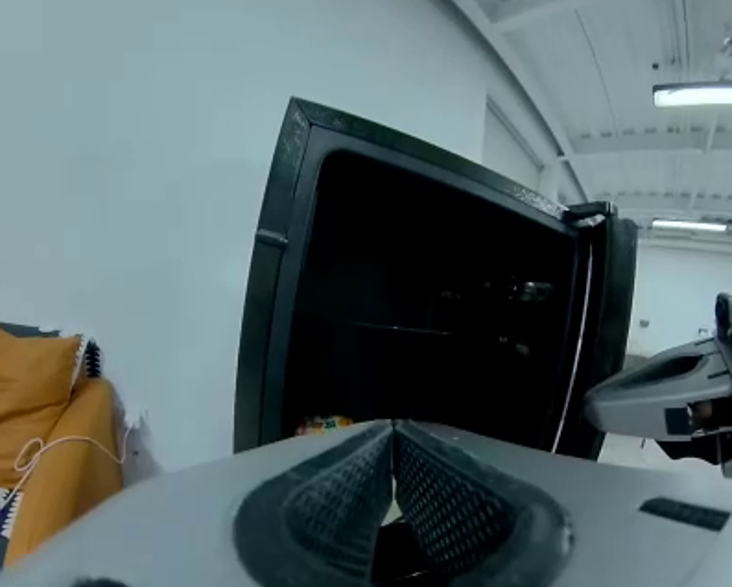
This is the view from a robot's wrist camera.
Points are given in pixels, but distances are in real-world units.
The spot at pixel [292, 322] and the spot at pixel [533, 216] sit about 253 mm from each other.
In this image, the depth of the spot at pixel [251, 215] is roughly 824 mm.
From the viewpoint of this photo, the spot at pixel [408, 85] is 1109 mm away.
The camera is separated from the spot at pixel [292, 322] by 194 mm.
